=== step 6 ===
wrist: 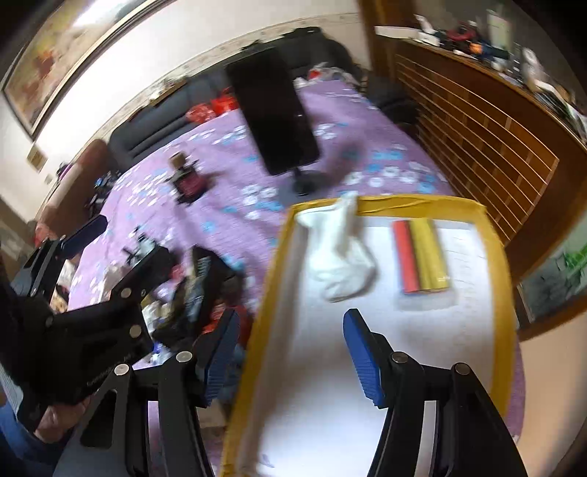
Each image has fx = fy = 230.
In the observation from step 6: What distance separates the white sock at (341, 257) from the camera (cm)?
21.0 centimeters

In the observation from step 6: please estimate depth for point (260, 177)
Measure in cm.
36.8 centimeters

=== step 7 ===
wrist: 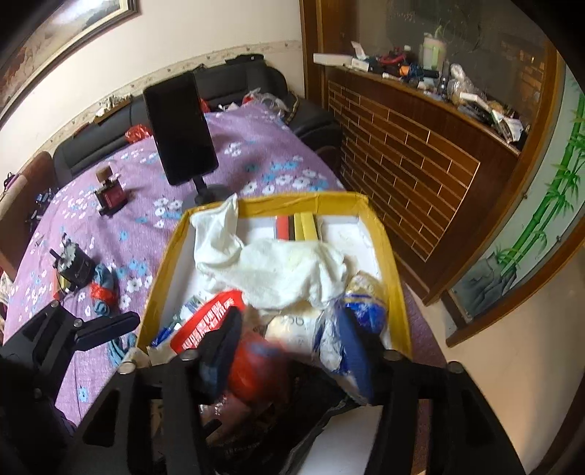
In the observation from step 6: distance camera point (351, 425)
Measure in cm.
15.6 centimeters

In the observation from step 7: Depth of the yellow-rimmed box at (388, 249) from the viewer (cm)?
19.6 centimeters

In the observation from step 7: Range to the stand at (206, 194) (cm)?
34.1 centimeters

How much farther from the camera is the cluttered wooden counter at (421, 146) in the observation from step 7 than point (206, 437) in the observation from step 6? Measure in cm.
45.1 centimeters

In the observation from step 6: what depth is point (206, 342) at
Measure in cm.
8.6 centimeters

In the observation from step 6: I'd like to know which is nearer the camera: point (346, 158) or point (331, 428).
Point (331, 428)

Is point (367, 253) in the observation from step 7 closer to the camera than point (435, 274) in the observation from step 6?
No

